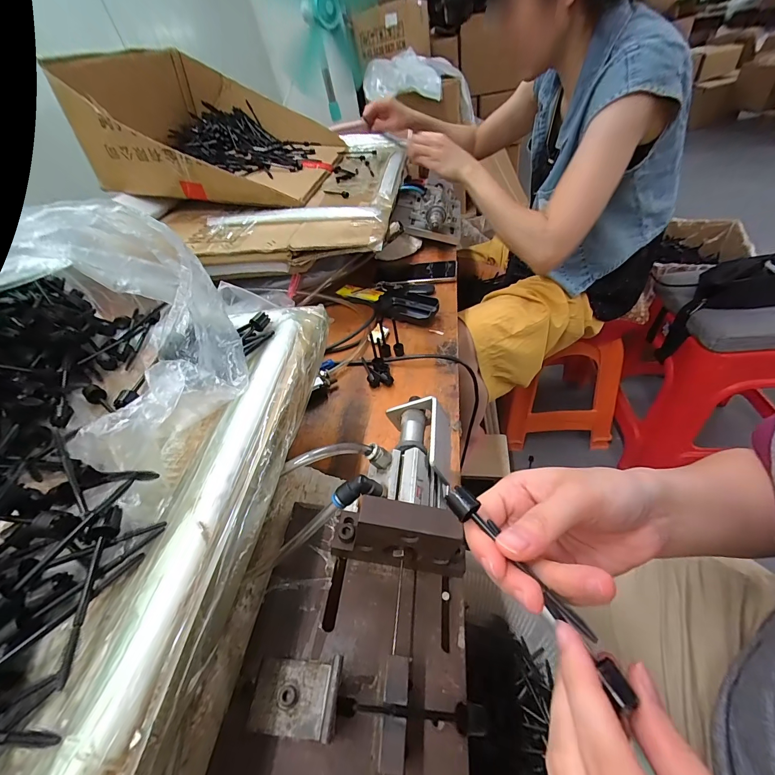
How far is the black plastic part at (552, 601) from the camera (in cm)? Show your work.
Edges: (448, 489), (595, 643)
Real size ≈ 10.8 cm
Size in the image = √((595 − 448)² + (643 − 489)²) = 213 px
Focal length ≈ 350 px
Depth = focal length × real size ÷ size in the image = 350 × 10.8 ÷ 213 = 17.7 cm
